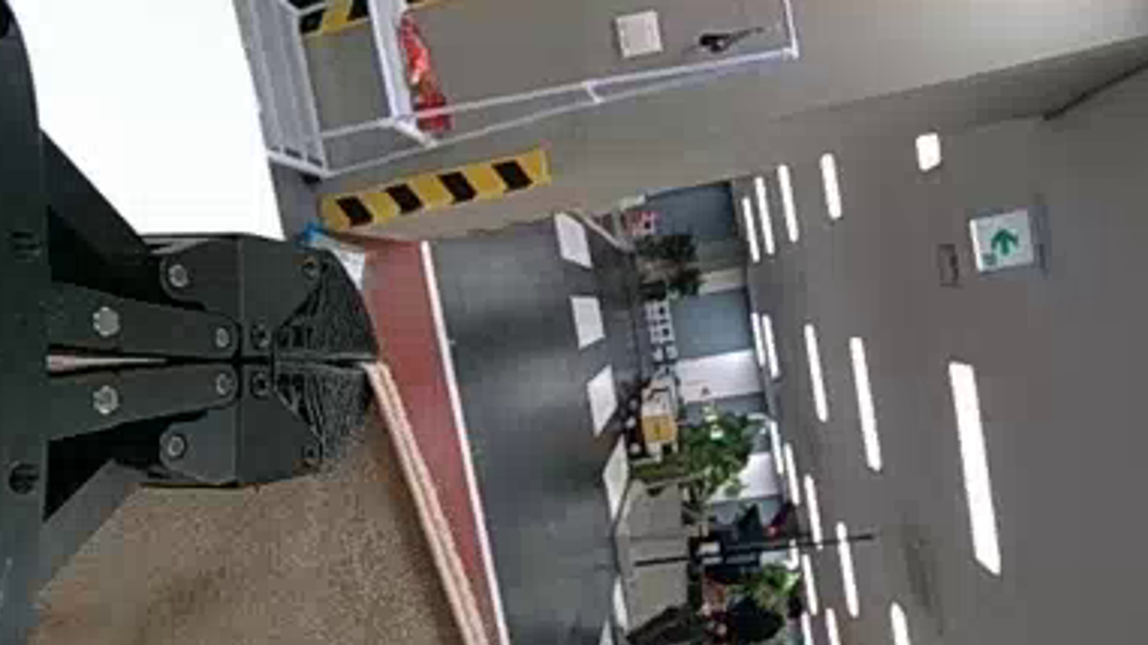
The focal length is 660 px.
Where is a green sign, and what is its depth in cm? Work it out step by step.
Pixel: (1004, 239)
Edges: (999, 215), (1008, 266)
Size in the image = √((1008 - 999)² + (266 - 215)²) = 52 px
Actual size ≈ 21.7 cm
Distance from the camera = focal length · actual size / size in the image = 660 · 21.7 / 52 = 275.4 cm
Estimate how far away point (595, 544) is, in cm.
581.4
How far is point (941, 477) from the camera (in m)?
4.50
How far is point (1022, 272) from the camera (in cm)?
295.8
